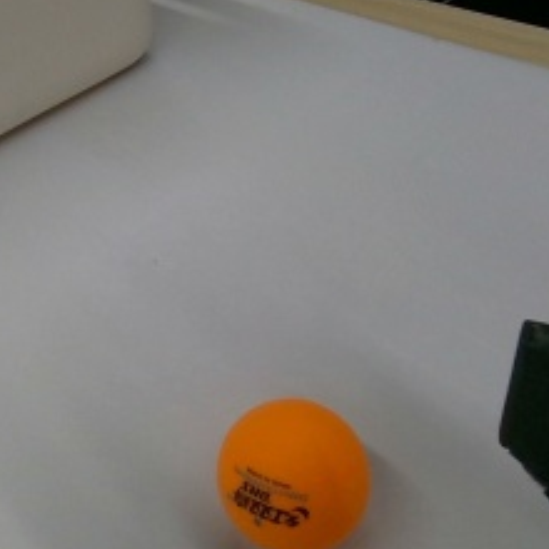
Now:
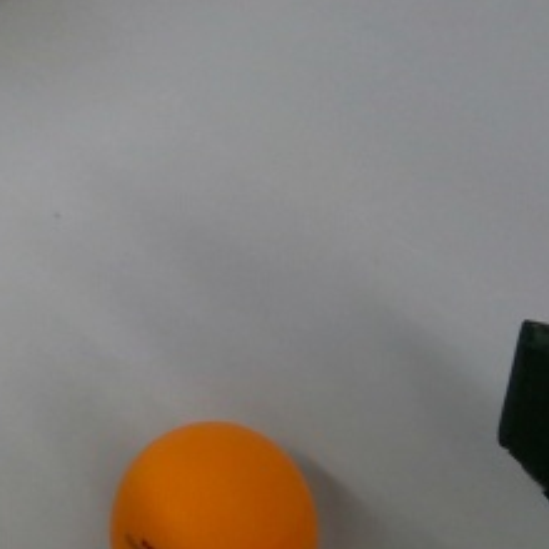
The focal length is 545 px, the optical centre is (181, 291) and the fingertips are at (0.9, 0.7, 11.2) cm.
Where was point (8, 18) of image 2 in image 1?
[108, 112]
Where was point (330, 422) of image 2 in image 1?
[377, 414]
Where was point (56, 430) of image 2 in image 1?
[160, 417]
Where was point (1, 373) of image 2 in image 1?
[111, 376]
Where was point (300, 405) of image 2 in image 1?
[353, 400]
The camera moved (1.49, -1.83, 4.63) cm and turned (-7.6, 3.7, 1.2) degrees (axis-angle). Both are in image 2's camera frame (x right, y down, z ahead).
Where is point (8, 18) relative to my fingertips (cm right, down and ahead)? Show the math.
In image 1: (108, 112)
Lens distortion: small
With the camera's turn undone = (108, 112) rotated by (7.6, -3.7, -1.2) degrees = (62, 27)
Disparity in x = 62 − 8 = 54 px
Pixels from centre = 62 − 181 = -119 px
Depth = (focal length × move right − pixels from centre × move ahead) / disparity = (545 × 1.49 − (-119) × 4.63) / 54 = (812.05 − (-550.97)) / 54 = 1363.02 / 54 = 25.2 cm
Right of the camera = (x − centre x) × depth / focal length = (8 − 181) × 25.2 / 545 = -8.0 cm
Down from the camera = (y − centre y) × depth / focal length = (18 − 291) × 25.2 / 545 = -12.6 cm
From the fingertips = (right, down, depth) − fingertips = (-8.0, -12.6, 25.2) − (0.9, 0.7, 11.2) = (-8.9, -13.3, 14.0) cm
Would the fingertips close on that exact spot? no
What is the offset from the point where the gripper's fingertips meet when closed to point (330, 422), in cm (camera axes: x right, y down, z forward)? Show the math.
In image 1: (377, 414)
Lens distortion: small
With the camera's turn undone = (377, 414) rotated by (7.6, -3.7, -1.2) degrees = (336, 334)
Disparity in y = 334 − 422 = -88 px
Pixels from centre = 334 − 291 = 43 px
Depth = (focal length × move down − pixels from centre × move ahead) / disparity = (545 × (-1.83) − 43 × 4.63) / (-88) = (-997.35 − 199.09) / (-88) = -1196.44 / (-88) = 13.6 cm
Right of the camera = (x − centre x) × depth / focal length = (330 − 181) × 13.6 / 545 = 3.7 cm
Down from the camera = (y − centre y) × depth / focal length = (422 − 291) × 13.6 / 545 = 3.3 cm
From the fingertips = (right, down, depth) − fingertips = (3.7, 3.3, 13.6) − (0.9, 0.7, 11.2) = (2.8, 2.6, 2.4) cm
Would the fingertips close on that exact spot? no
